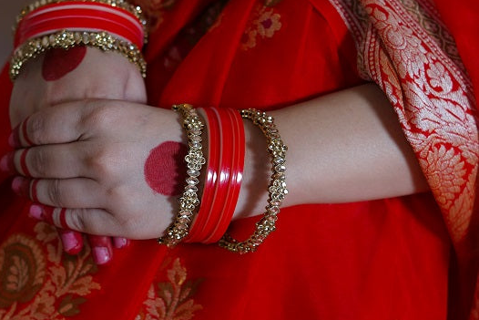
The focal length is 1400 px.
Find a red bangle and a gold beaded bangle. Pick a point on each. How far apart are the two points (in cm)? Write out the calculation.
Red bangle: pixel (220, 175), depth ≈ 69.8 cm
Gold beaded bangle: pixel (272, 190), depth ≈ 69.9 cm
Offset in the image plane ≈ 2.7 cm
Depth offset = 69.9 - 69.8 = 0.1 cm
Total distance = sqrt(offset in the image plane^2 + depth offset^2) = sqrt(2.7^2 + 0.1^2) = 2.7 cm
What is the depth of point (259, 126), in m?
0.71
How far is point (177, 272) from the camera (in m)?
0.73
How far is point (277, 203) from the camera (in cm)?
70.0
